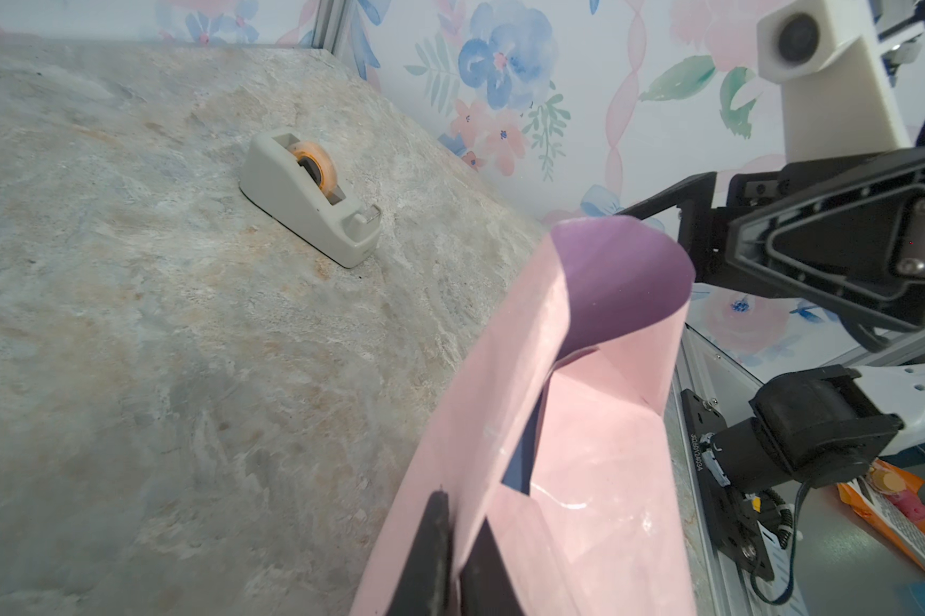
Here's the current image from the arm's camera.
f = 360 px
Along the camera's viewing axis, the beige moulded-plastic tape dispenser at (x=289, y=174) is 28.8 cm out.
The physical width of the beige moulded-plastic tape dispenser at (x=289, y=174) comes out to 6.3 cm.
